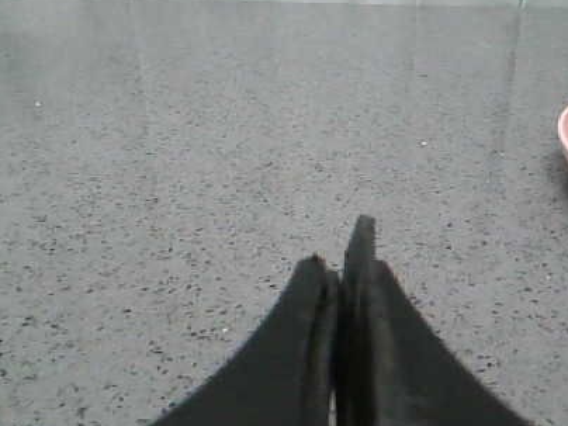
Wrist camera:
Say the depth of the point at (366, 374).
0.091 m

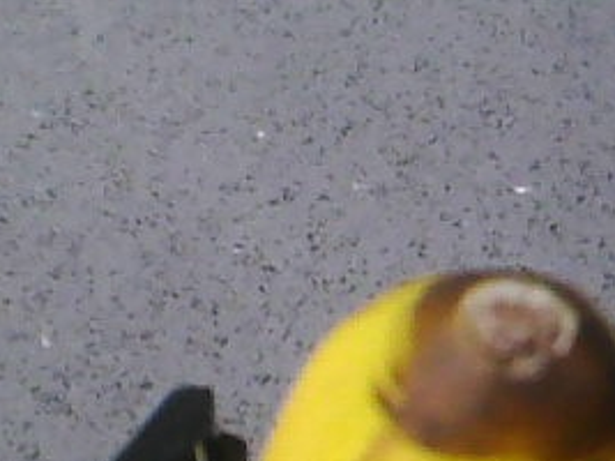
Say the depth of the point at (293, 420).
0.091 m

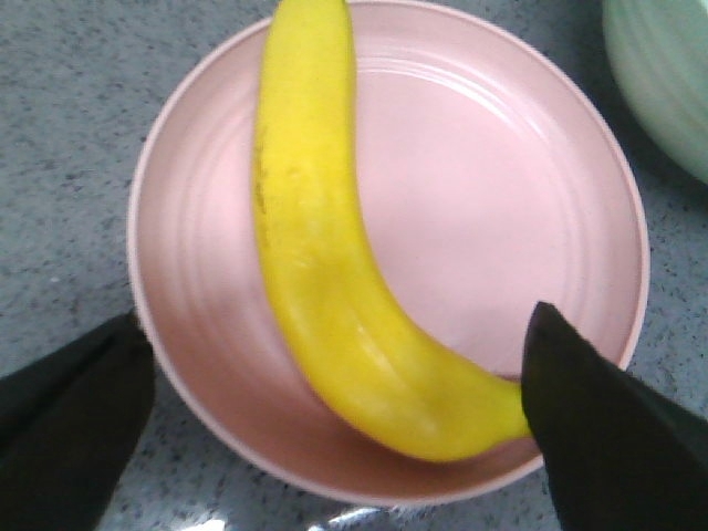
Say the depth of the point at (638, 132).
0.254 m

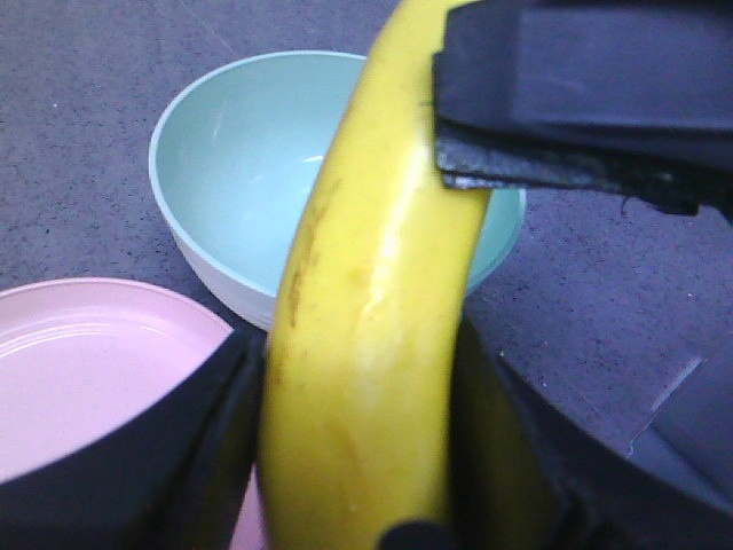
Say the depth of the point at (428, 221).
0.107 m

